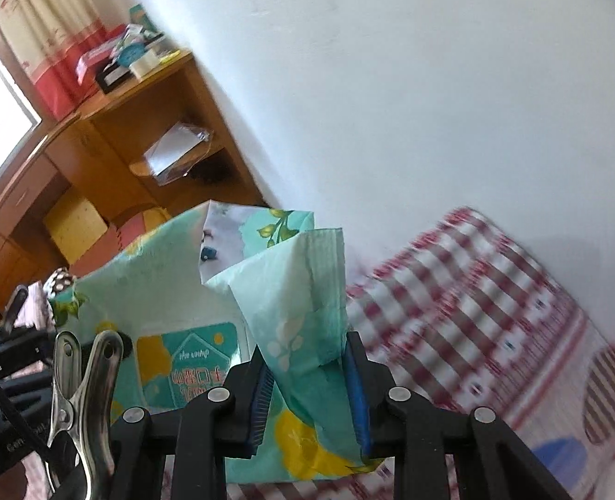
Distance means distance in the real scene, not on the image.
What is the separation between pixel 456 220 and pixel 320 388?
0.18 metres

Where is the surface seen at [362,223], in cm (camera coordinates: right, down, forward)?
(9.2, -4.5, 47.1)

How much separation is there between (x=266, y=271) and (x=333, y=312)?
28mm

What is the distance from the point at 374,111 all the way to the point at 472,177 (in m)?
0.12

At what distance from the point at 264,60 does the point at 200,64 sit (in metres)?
0.44

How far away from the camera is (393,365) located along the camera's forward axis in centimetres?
16.6

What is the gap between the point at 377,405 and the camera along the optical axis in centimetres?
7.1

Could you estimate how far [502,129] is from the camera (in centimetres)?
14.6

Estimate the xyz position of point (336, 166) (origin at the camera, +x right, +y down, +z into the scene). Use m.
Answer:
(0.043, -0.126, 0.416)

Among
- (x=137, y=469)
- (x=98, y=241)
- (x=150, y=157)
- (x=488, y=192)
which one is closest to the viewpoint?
(x=137, y=469)

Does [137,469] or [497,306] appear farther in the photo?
[497,306]

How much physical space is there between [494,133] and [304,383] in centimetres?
19.3

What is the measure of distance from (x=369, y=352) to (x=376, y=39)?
24.1cm

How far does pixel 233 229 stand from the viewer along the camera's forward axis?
0.14 metres

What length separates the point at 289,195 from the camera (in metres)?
0.78

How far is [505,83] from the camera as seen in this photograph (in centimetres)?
12.1

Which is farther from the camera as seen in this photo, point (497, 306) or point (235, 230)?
point (497, 306)

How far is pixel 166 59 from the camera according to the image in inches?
26.86

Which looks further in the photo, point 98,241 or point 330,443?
point 98,241

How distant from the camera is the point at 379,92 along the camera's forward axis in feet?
0.75

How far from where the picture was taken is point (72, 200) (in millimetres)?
1462

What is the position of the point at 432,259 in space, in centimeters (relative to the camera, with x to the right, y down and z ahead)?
(9.3, 0.6, 20.0)

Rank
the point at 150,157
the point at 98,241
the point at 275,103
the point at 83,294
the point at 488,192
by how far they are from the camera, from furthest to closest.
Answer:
the point at 98,241 > the point at 150,157 > the point at 275,103 > the point at 488,192 > the point at 83,294
